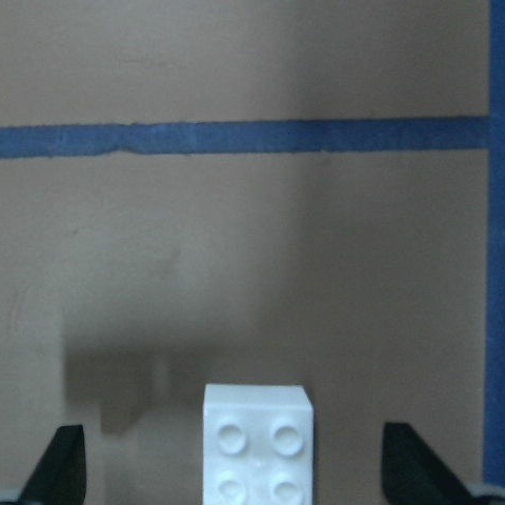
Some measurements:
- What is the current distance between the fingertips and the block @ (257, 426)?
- 2 cm
